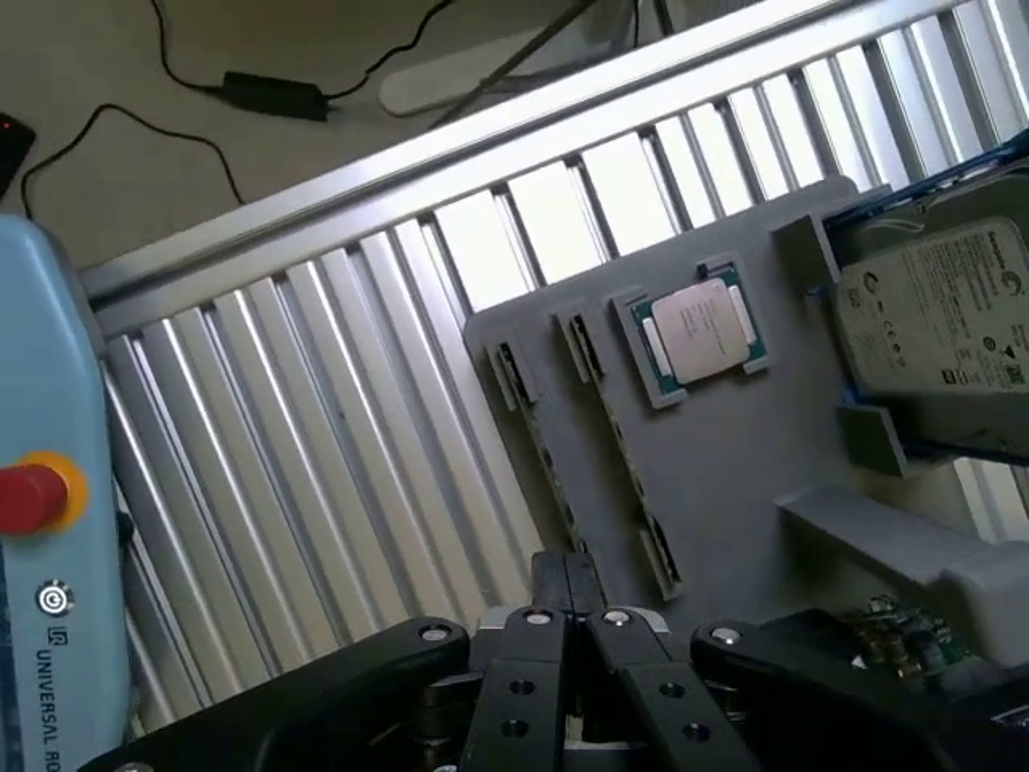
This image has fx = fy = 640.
Prompt: If you stood in front of the camera, facing it, which way, left or right, would you turn your head to look straight at the red button @ 34,491?
(A) right
(B) left
Response: A

Prompt: In the camera image, is it false that the processor chip @ 701,330 isn't on the red button @ 34,491's right?
(A) yes
(B) no
Response: A

Prompt: If the image is read out row by row starting from the top, is the red button @ 34,491 reached before the processor chip @ 701,330?
(A) no
(B) yes
Response: A

